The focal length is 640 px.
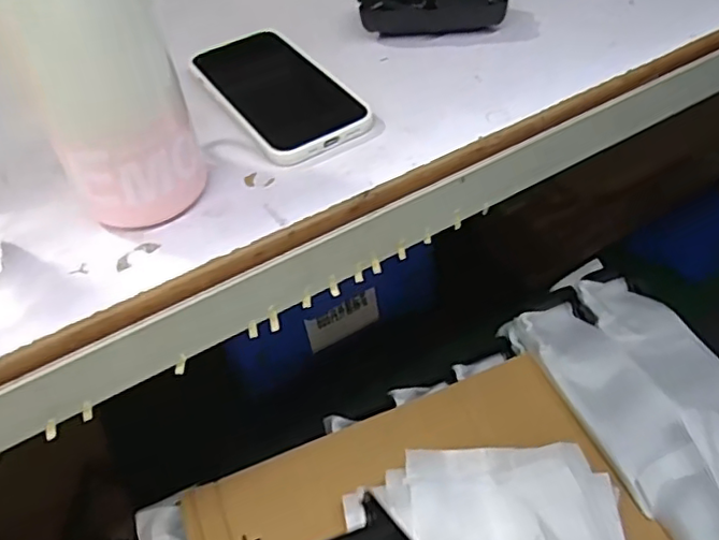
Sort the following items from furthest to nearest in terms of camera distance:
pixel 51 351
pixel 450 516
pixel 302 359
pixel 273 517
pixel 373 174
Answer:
pixel 302 359, pixel 273 517, pixel 450 516, pixel 373 174, pixel 51 351

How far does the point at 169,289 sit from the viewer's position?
13.15 inches

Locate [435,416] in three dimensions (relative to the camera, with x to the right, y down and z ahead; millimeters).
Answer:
(87, 166, 730)

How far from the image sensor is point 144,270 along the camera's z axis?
1.121 feet

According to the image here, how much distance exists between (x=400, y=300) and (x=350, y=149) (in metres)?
0.485

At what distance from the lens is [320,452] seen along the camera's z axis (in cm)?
69.9

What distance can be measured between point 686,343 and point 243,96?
1.926 feet

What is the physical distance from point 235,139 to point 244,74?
67 mm

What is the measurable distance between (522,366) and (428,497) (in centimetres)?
24.6

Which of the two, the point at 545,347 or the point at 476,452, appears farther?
the point at 545,347

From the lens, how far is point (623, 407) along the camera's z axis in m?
0.683

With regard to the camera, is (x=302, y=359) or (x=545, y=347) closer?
(x=545, y=347)

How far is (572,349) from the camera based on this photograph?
735 mm

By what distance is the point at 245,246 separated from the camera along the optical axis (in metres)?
0.346

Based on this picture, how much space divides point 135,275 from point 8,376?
75 millimetres

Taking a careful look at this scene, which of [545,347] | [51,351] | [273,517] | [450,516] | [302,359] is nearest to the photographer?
[51,351]

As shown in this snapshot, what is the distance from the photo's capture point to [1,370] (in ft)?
1.010

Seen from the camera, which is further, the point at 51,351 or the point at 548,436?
the point at 548,436

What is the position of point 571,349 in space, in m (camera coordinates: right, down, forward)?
(0.245, 0.092, 0.735)

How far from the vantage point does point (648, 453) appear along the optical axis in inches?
25.61

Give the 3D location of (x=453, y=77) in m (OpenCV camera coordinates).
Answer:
(0.066, -0.135, 0.441)

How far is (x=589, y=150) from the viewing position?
0.446 metres

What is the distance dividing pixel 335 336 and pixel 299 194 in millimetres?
478
